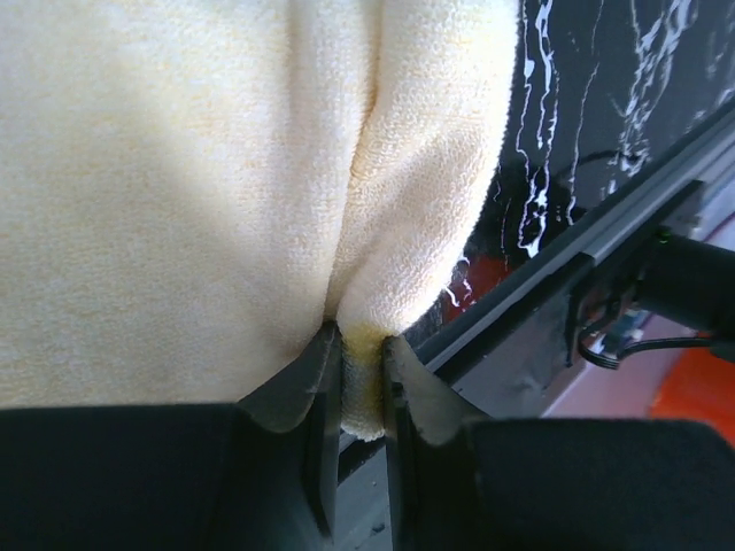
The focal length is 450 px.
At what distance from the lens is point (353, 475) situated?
0.707ft

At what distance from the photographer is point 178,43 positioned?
0.098 metres

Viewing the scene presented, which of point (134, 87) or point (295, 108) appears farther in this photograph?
point (295, 108)

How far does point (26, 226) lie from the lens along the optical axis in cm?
9.4

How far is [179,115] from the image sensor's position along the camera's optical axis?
10.4 cm

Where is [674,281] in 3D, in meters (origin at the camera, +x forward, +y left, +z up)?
(0.319, -0.220, -0.002)

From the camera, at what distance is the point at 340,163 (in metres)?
0.120

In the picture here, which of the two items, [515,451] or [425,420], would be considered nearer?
[515,451]

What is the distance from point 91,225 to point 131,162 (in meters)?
0.017

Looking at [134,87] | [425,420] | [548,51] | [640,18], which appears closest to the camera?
[425,420]

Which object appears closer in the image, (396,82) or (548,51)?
(396,82)

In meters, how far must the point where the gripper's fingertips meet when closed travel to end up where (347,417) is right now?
0.027

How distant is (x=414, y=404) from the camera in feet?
0.270

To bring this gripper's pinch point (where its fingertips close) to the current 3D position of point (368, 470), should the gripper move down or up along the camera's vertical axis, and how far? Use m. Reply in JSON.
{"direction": "down", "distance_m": 0.076}

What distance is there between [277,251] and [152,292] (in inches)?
1.36

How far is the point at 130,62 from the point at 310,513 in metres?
0.095

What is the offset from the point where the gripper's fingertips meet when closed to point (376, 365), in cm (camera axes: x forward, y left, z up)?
(-1.8, -0.4, -0.6)

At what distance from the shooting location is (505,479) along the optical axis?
3.1cm

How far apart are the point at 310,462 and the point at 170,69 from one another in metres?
0.090

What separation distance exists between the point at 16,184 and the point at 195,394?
0.075 meters

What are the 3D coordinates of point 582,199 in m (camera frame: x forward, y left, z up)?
(0.264, -0.126, 0.048)

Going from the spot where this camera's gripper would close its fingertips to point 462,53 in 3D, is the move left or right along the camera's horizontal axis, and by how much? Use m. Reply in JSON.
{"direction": "right", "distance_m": 0.025}

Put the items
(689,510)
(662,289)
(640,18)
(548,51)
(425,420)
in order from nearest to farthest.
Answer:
(689,510) → (425,420) → (548,51) → (640,18) → (662,289)

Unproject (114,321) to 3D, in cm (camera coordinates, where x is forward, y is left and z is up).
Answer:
(11.2, 6.4, -1.1)

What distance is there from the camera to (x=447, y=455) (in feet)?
0.142

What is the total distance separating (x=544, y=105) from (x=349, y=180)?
0.126m

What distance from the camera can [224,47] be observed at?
10.4 cm
